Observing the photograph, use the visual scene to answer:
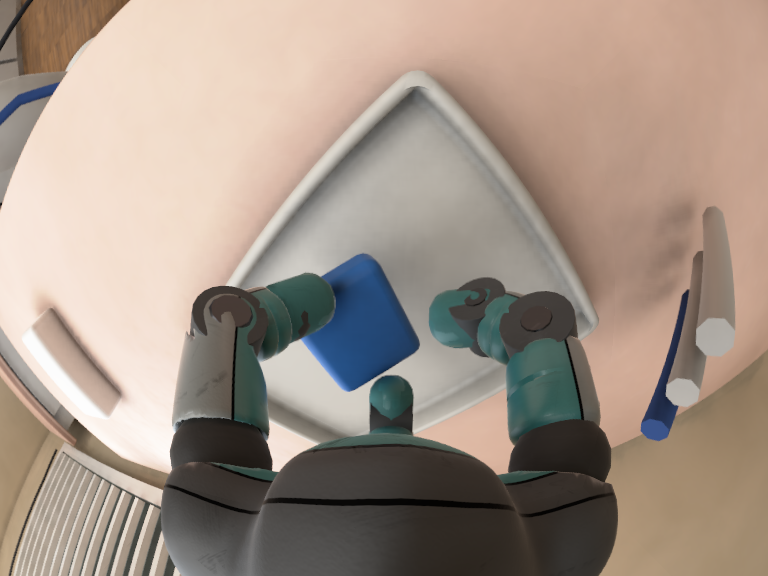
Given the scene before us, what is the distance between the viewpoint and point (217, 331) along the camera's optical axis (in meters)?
0.067

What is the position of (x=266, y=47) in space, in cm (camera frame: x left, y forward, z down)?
(6.6, 11.7, -13.6)

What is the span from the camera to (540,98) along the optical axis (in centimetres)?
13.0

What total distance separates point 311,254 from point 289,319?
4.06 inches

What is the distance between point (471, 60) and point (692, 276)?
0.220 metres

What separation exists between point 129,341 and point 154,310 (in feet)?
0.322

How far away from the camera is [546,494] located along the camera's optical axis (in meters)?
0.037

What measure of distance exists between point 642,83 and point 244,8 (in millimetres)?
257

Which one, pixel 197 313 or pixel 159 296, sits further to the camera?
pixel 159 296

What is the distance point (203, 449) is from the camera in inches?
1.76

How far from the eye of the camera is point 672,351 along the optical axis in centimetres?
13.5

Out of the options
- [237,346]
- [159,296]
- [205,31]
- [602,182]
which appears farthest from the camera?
[159,296]

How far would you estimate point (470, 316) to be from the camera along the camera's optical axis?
0.092 metres

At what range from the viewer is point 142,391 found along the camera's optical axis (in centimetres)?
32.2

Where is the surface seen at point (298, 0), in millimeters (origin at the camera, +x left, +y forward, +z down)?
(47, 102, -158)

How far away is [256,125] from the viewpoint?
0.473 ft

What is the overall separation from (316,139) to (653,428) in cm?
26.5

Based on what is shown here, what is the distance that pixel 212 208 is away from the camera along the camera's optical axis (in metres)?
0.173

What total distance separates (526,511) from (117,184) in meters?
0.292

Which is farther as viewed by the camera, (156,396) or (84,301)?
(156,396)

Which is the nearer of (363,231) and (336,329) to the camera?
(336,329)

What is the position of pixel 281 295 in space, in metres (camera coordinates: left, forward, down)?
(0.033, 0.092, 0.002)

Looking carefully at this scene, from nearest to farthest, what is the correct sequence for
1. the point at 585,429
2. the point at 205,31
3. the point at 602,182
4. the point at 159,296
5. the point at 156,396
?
the point at 585,429 → the point at 205,31 → the point at 602,182 → the point at 159,296 → the point at 156,396
